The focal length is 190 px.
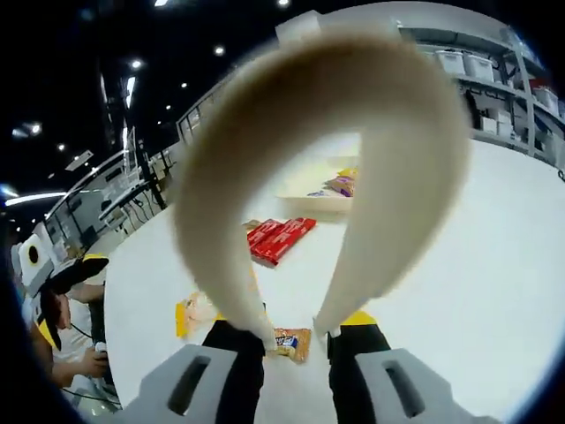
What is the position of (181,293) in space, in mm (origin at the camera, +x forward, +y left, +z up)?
(197, 145, -96)

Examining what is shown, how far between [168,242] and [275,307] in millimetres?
305

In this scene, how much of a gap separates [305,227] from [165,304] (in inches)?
8.59

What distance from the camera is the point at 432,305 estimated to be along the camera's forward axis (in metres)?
0.113

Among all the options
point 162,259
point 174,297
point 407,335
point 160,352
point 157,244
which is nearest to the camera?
point 407,335

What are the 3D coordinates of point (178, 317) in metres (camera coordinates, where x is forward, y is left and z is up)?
(0.154, 0.124, -0.106)

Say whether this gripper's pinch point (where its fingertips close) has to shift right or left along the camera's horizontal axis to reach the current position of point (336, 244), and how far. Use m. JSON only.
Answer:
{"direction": "right", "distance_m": 0.041}

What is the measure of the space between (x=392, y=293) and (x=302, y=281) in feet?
0.293

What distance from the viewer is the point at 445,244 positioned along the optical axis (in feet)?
0.524

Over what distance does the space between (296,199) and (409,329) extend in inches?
8.86

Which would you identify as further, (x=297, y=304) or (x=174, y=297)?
(x=174, y=297)

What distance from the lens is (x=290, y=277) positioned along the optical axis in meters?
0.188

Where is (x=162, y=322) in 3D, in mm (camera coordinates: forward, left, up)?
(158, 157, -124)

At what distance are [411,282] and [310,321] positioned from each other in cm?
10.0

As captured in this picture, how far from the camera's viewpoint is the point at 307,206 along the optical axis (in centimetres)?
27.5

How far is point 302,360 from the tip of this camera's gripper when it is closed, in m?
0.053

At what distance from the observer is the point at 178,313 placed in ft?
0.513

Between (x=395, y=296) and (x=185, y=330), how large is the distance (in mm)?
209

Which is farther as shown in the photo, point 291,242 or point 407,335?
point 291,242

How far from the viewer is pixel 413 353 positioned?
87 millimetres

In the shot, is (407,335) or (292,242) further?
(292,242)

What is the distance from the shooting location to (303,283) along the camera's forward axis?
17.9 centimetres

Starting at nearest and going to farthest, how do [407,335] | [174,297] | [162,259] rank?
[407,335] < [174,297] < [162,259]

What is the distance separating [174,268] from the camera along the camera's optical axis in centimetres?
24.7

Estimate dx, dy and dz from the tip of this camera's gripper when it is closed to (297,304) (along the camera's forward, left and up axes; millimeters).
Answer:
(31, 7, -22)

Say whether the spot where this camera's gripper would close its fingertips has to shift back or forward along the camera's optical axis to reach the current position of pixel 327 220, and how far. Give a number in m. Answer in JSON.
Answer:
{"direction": "forward", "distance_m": 0.133}

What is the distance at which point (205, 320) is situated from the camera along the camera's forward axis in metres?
0.158
